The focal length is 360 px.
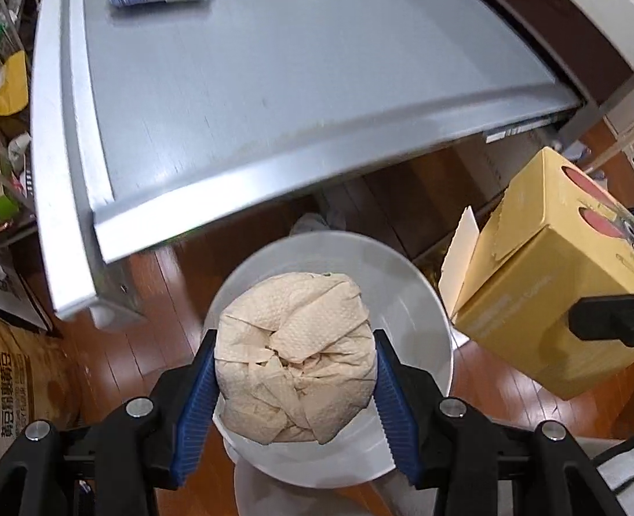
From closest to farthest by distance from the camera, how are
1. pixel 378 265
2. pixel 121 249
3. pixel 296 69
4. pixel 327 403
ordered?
pixel 327 403, pixel 121 249, pixel 296 69, pixel 378 265

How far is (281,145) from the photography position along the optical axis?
0.155m

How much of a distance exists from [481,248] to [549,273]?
0.043m

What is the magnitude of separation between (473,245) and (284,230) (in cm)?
77.5

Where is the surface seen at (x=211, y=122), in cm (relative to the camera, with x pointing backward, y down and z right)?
(-15.5, -6.4, -4.9)

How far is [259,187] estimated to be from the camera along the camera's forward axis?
0.461 ft

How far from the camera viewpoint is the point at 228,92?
0.533 feet

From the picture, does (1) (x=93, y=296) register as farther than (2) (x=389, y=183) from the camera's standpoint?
No

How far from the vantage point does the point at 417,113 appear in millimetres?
177

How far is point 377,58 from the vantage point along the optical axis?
0.191 metres

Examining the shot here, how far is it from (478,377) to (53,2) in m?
1.120

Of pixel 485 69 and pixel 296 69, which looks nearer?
pixel 296 69

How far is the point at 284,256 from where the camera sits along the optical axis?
1.284ft

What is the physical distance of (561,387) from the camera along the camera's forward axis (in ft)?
0.448

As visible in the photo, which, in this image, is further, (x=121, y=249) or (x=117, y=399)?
(x=117, y=399)

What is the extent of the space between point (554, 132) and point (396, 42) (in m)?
0.188

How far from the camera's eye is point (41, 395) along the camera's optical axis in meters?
0.500

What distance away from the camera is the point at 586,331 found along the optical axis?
105mm

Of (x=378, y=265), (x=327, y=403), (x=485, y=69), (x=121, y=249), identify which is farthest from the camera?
(x=378, y=265)

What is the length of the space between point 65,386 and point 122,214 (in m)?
0.736

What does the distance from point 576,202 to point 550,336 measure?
5.7cm

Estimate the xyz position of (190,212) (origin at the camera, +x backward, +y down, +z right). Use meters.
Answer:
(-0.132, -0.018, -0.049)

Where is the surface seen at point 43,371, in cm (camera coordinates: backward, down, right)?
(-53.0, 23.1, -54.3)
